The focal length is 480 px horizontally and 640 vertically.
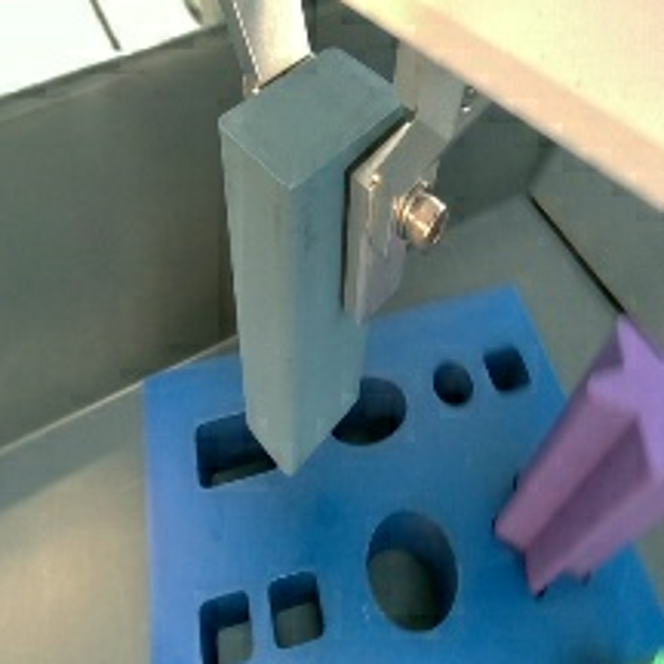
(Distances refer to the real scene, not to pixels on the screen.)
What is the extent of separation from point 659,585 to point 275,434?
24.4cm

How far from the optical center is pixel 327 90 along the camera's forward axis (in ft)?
0.409

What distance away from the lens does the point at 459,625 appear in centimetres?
21.7

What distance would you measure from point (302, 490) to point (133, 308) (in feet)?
0.477

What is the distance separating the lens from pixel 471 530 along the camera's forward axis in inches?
9.32

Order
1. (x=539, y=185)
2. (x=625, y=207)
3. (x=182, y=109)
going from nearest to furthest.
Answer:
(x=182, y=109), (x=625, y=207), (x=539, y=185)

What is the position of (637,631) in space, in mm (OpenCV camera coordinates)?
(137, 101, 219)

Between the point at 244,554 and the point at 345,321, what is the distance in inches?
4.66

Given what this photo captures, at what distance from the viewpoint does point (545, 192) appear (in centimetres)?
40.6

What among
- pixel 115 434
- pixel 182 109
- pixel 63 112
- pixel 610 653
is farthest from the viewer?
pixel 115 434

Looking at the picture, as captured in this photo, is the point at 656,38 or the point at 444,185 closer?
the point at 656,38

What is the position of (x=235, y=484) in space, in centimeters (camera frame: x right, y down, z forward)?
(-5.0, 5.9, 24.3)

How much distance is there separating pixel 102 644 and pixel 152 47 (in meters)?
0.241

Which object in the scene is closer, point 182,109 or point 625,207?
point 182,109

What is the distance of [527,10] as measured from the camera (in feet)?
0.224

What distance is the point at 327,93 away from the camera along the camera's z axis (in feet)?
0.407

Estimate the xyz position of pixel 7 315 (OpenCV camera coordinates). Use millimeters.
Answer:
(-188, -7, 267)

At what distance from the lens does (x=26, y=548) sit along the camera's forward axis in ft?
0.888

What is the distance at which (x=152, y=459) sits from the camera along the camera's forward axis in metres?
0.247

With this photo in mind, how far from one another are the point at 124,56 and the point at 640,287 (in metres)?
0.355

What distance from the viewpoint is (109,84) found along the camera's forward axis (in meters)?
0.244

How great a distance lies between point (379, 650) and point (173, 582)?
98mm

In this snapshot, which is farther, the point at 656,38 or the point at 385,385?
the point at 385,385
